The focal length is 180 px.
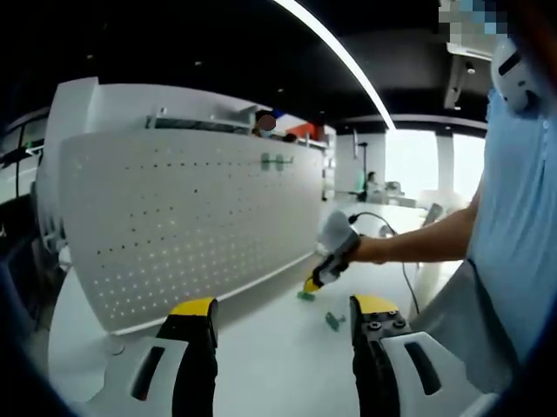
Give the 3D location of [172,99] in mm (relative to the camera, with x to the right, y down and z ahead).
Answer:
(-1644, -1706, 2038)

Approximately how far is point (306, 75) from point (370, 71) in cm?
114.3

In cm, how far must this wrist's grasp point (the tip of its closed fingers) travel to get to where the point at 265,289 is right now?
35.4

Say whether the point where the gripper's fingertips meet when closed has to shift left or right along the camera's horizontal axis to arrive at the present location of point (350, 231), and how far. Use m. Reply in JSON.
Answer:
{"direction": "right", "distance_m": 0.132}

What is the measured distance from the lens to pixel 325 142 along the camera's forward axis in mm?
4586

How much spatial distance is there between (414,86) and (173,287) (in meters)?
4.271

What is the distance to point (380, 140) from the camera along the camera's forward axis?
449.5 cm

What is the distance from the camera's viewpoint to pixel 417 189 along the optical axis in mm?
3913

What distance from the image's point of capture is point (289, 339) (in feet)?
0.919

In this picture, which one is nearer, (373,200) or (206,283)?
(206,283)

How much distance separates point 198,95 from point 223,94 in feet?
1.553

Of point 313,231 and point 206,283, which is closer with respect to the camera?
point 206,283

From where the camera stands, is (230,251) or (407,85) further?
(407,85)

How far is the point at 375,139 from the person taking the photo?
4.585 metres

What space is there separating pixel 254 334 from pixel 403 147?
549.4cm

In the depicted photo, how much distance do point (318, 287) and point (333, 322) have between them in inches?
3.45

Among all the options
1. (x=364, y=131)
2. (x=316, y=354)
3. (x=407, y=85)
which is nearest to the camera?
(x=316, y=354)

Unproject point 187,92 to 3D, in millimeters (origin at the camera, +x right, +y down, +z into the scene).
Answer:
(-1484, -1891, 2177)

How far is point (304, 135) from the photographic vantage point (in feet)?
14.051

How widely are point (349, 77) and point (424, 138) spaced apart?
2911 millimetres

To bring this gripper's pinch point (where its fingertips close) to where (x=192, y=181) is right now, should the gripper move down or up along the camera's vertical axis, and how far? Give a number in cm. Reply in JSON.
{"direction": "up", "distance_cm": 10.9}

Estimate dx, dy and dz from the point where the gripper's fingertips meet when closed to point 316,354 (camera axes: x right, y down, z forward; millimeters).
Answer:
(60, 189, 115)

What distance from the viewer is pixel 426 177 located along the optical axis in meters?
3.729

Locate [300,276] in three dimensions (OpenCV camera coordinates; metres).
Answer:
(0.054, 0.184, 0.507)

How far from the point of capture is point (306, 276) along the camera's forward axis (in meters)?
0.507

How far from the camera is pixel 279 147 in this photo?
467 millimetres

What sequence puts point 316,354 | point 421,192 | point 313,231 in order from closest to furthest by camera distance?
point 316,354 → point 313,231 → point 421,192
